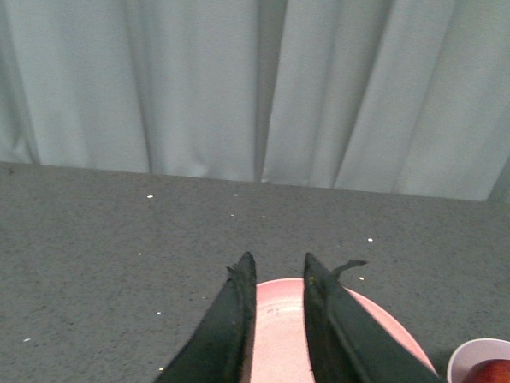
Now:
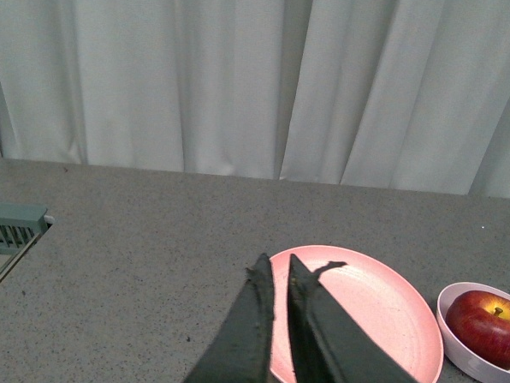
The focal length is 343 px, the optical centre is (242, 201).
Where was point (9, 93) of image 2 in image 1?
out of view
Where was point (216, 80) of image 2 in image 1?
[178, 63]
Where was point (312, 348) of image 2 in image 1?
on the gripper
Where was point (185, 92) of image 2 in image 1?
[143, 80]
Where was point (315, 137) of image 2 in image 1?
[302, 133]
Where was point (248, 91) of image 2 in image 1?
[219, 77]
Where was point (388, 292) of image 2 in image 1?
hidden
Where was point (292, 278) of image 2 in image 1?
on the gripper
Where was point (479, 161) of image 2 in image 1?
[503, 163]
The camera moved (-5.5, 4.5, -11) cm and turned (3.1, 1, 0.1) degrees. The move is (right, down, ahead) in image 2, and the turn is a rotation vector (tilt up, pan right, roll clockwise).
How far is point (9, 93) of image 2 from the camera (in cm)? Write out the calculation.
Same point in image 1: out of view, so can't triangulate
Estimated depth ~ 64.7 cm
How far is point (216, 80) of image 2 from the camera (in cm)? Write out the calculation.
Same point in image 1: (178, 63)
Lens distortion: small
Without the rotation = (178, 63) rotated by (-3.1, -1, -0.1) degrees = (173, 84)
Disparity in x = 173 - 216 = -43 px
Pixels from centre = 173 - 242 = -69 px
Depth = (focal length * move right - pixels from centre * move ahead) / disparity = (343 * (-5.5) - (-69) * (-11)) / (-43) = (-1886.5 - 759) / (-43) = -2645.5 / (-43) = 61.5 cm
